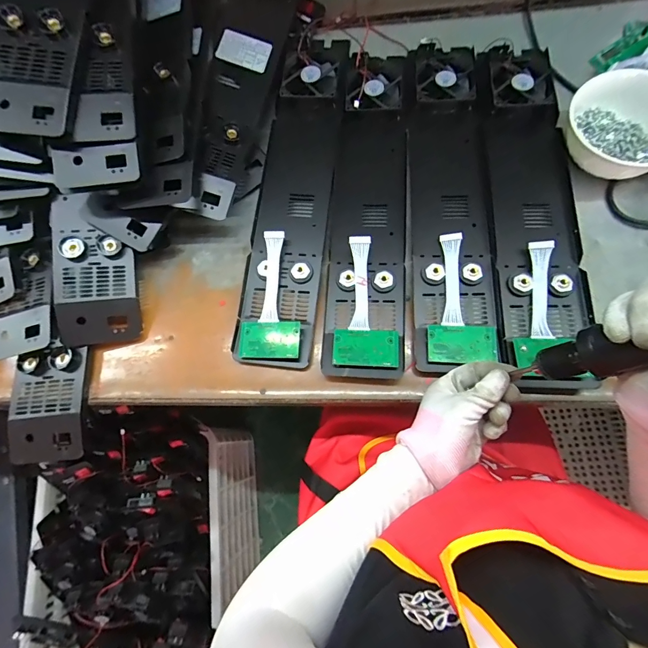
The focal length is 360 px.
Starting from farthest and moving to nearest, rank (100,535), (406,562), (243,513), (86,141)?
(243,513) > (100,535) > (86,141) > (406,562)

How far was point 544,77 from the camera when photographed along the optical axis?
1.665 feet

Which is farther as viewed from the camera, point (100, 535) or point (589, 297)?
point (100, 535)

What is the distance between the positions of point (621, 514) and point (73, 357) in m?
0.590

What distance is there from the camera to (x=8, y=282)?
18.70 inches

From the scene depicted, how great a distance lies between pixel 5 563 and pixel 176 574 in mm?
651

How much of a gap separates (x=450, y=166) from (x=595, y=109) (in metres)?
0.216

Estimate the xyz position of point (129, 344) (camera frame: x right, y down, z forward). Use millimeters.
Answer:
(-257, 27, 484)

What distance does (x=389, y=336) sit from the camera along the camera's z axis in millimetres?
424

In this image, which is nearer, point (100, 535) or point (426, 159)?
point (426, 159)

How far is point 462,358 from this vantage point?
40.8 centimetres

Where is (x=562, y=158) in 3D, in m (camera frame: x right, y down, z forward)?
(0.318, -0.222, 0.487)

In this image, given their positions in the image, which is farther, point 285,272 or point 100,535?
point 100,535

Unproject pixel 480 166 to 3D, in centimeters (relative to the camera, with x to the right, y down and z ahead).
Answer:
(20.9, -21.0, 48.5)

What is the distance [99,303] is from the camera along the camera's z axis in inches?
18.41

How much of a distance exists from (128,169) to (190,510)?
716 millimetres

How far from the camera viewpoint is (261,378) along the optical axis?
0.453 m

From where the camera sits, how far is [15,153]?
0.430 m

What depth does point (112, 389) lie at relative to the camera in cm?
46.5

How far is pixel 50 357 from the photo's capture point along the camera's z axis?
46.4cm

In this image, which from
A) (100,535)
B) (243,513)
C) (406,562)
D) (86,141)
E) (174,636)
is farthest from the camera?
(243,513)

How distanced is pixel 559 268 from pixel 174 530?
2.806 feet

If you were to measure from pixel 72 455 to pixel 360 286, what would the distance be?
413 mm
